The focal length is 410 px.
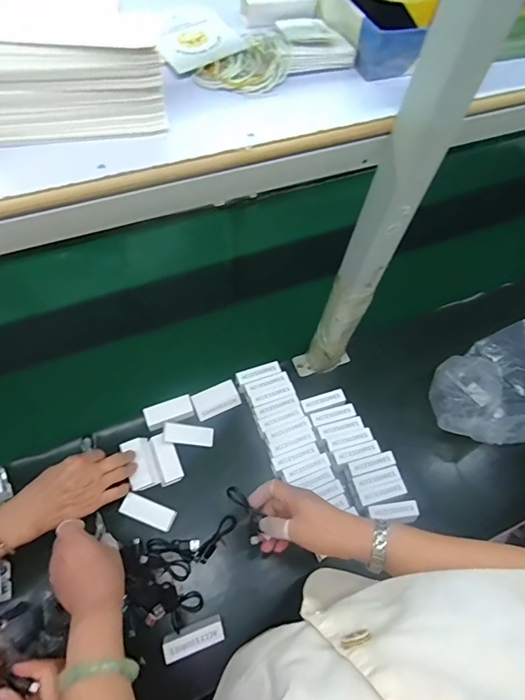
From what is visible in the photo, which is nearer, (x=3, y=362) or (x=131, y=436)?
(x=131, y=436)

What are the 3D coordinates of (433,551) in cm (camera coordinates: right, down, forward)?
(17.0, 19.9, 40.8)

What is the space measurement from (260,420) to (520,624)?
1.478 feet

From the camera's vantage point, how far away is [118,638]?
1.323ft

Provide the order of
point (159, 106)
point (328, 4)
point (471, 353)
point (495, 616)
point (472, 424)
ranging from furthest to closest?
point (471, 353) → point (472, 424) → point (328, 4) → point (159, 106) → point (495, 616)

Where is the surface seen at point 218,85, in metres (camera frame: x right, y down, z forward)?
(-0.039, -0.235, 0.365)

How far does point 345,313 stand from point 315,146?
270 millimetres

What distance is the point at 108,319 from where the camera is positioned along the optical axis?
92.2 cm

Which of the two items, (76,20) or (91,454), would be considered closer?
(76,20)

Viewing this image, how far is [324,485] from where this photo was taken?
2.028 feet

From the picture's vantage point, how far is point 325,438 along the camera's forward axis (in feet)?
2.152

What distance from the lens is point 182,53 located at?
1.242 ft

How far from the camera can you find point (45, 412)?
872 mm

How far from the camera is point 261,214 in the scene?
0.941m

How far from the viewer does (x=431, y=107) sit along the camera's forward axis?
1.095 feet

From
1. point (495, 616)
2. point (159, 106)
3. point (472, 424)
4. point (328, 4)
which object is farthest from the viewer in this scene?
point (472, 424)

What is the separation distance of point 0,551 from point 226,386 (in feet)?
1.222

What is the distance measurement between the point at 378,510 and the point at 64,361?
703 mm

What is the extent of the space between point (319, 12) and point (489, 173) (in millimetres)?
1229

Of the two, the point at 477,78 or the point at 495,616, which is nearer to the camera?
the point at 495,616

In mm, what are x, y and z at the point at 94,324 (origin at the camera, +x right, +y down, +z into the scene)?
(-373, -57, 913)

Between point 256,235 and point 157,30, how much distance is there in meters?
0.591

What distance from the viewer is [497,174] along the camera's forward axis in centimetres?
140.0
